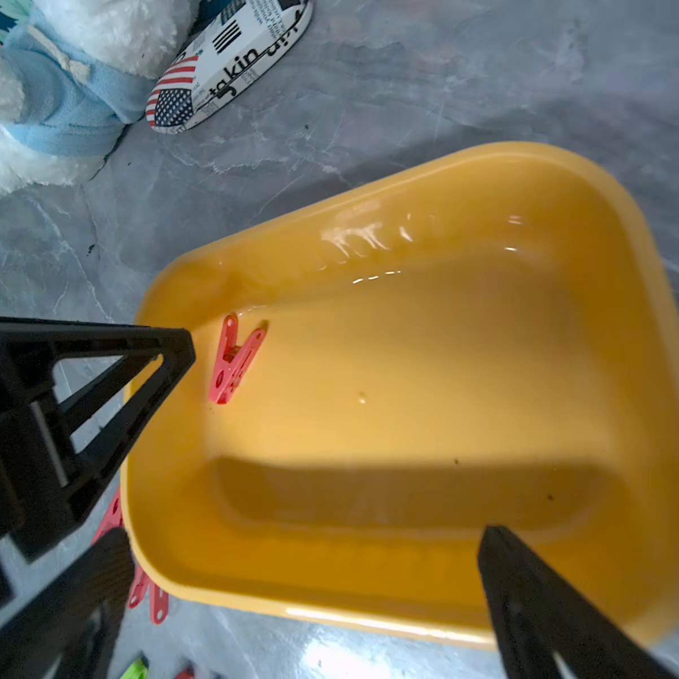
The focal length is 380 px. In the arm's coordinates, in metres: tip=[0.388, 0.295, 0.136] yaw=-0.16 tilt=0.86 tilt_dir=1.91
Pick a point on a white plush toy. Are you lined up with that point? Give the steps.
White plush toy: at (59, 88)
Where the gripper would land if it went straight down: (408, 494)
Gap right in the picture ~ -0.234 m
Gap up in the picture ~ 0.276 m
Picture right, in the arm's axes = (cos(yaw), sin(yaw)) = (cos(-0.16), sin(-0.16)) = (0.987, -0.159)
Picture up, in the arm's axes = (-sin(yaw), cos(yaw)) = (0.159, 0.987)
Move = gap right * picture right + gap up * picture up = -0.234 * (0.987, -0.159) + 0.276 * (0.159, 0.987) = (-0.187, 0.310) m
Target = tip + move = (0.388, 0.295) + (-0.187, 0.310) = (0.201, 0.605) m
Length of the move = sqrt((-0.187)**2 + 0.310**2) = 0.362 m
Lined up (within 0.02 m)? 0.362 >= 0.02, so no
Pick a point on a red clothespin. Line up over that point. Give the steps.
Red clothespin: at (232, 357)
Where the gripper would land if it went straight down: (408, 494)
Gap right in the picture ~ -0.106 m
Gap up in the picture ~ 0.074 m
Picture right, in the arm's axes = (cos(yaw), sin(yaw)) = (cos(-0.16), sin(-0.16)) = (0.987, -0.159)
Picture up, in the arm's axes = (-sin(yaw), cos(yaw)) = (0.159, 0.987)
Move = gap right * picture right + gap up * picture up = -0.106 * (0.987, -0.159) + 0.074 * (0.159, 0.987) = (-0.093, 0.090) m
Target = tip + move = (0.388, 0.295) + (-0.093, 0.090) = (0.295, 0.385) m
Length of the move = sqrt((-0.093)**2 + 0.090**2) = 0.129 m
Lined up already (within 0.02 m)? 0.129 >= 0.02, so no
